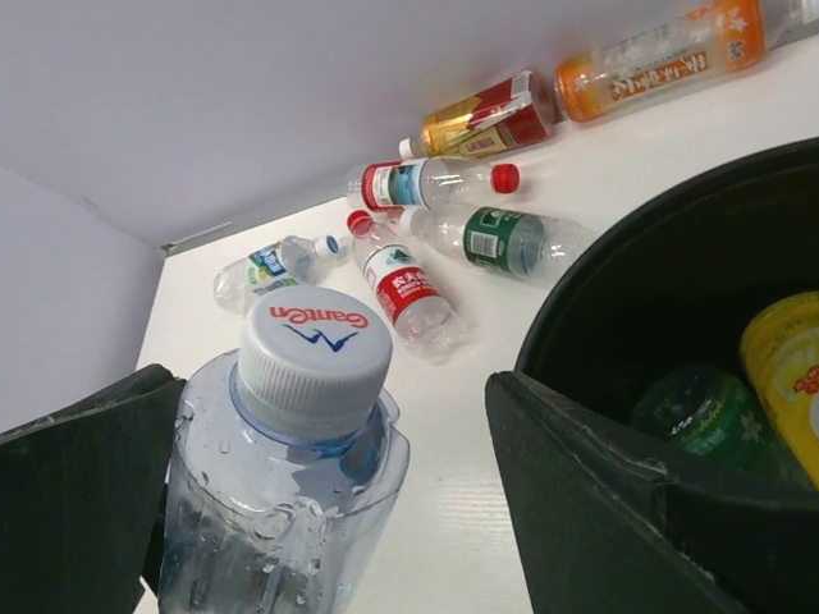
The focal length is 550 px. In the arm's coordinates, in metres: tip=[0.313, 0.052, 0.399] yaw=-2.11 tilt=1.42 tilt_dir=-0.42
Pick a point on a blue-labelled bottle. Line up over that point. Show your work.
Blue-labelled bottle: pixel (292, 450)
Where the gripper would land: (649, 525)
Offset right in the image ≈ -0.001 m
Offset up in the image ≈ -0.023 m (as if seen from straight overhead; perspective puts the point's pixel above the landing spot)
Image right, in the arm's axes = (cos(yaw), sin(yaw)) = (cos(-2.11), sin(-2.11)) = (-0.513, -0.858)
Image up, in the arm's axes = (-sin(yaw), cos(yaw)) = (0.858, -0.513)
Move = offset right × image right + offset up × image up = -0.001 × (-0.513, -0.858) + (-0.023) × (0.858, -0.513) = (-0.019, 0.013) m
Target = tip + move = (0.313, 0.052) + (-0.019, 0.013) = (0.294, 0.065) m
Distance to move = √((-0.019)² + 0.013²) = 0.023 m
Lined up before moving (within 0.02 m)? 0.023 ≥ 0.02, so no
